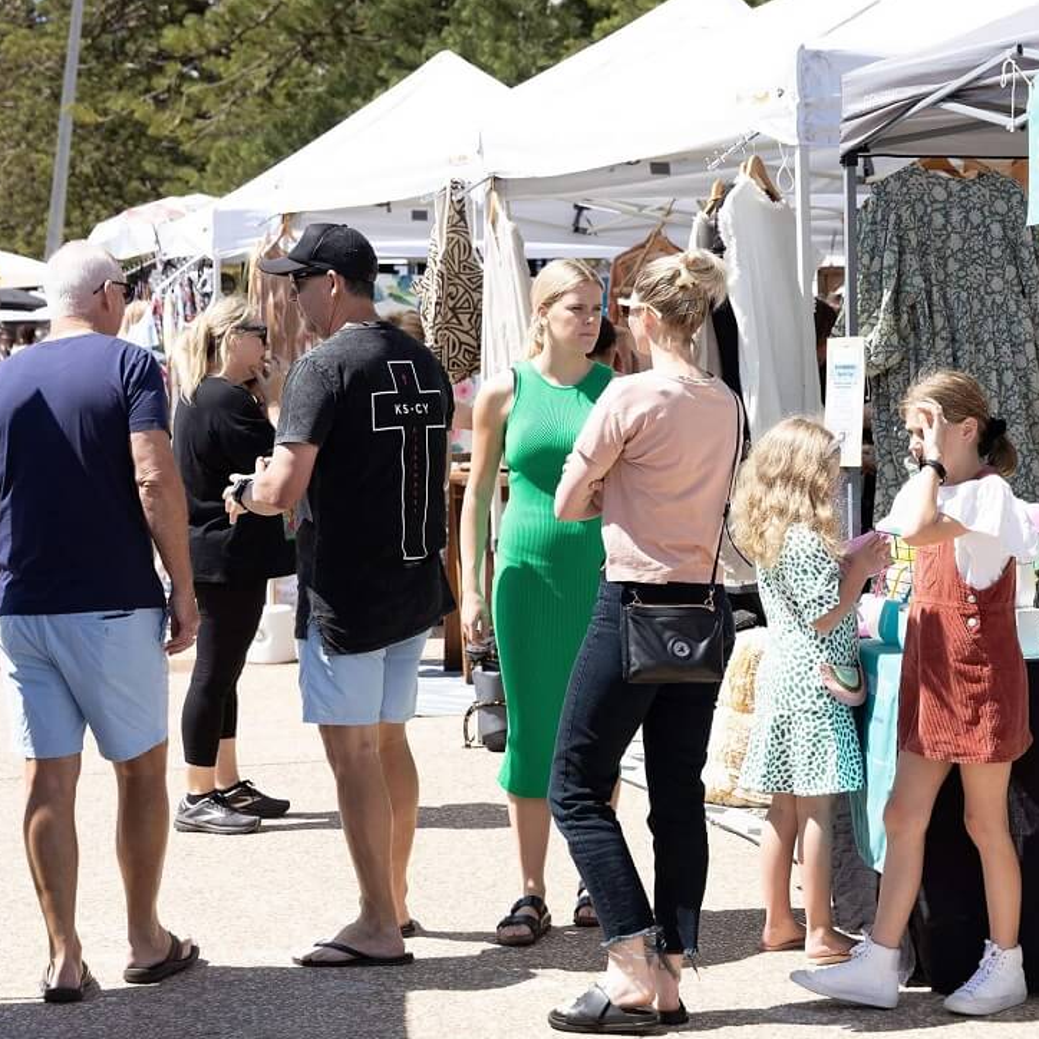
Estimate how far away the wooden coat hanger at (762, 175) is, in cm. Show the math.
Endpoints: (742, 162), (781, 200)
True size ~ 19.6 cm
Size in the image = sqrt((781 - 742)**2 + (200 - 162)**2) = 54 px
Focal length ~ 2010 px
Distance from the camera = focal length * true size / size in the image = 2010 * 19.6 / 54 = 729.6 cm
